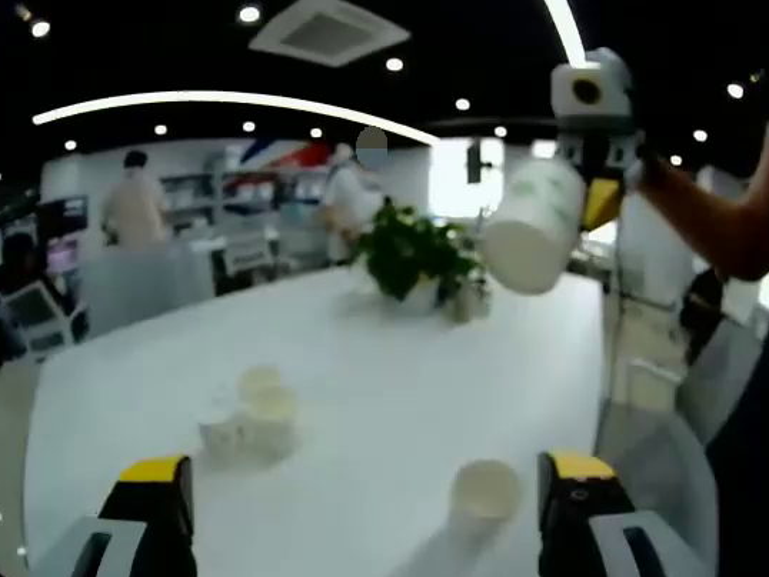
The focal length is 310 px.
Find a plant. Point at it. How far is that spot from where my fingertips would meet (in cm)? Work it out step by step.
Where the fingertips would meet: at (351, 445), depth ≈ 12.4 cm
Plant: at (409, 249), depth ≈ 74.7 cm
Forward = object depth − fingertip depth = 74.7 − 12.4 = 62.3 cm
Right of the fingertips ≈ 13.5 cm
Down from the fingertips ≈ -25.0 cm
Straight-line distance = √(forward² + right² + down²) = √(62.3² + 13.5² + (-25.0)²) = 68.5 cm
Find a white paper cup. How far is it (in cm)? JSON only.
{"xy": [486, 492], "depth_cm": 23.8}
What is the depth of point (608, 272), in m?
2.479
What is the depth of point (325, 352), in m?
0.687
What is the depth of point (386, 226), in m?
0.809
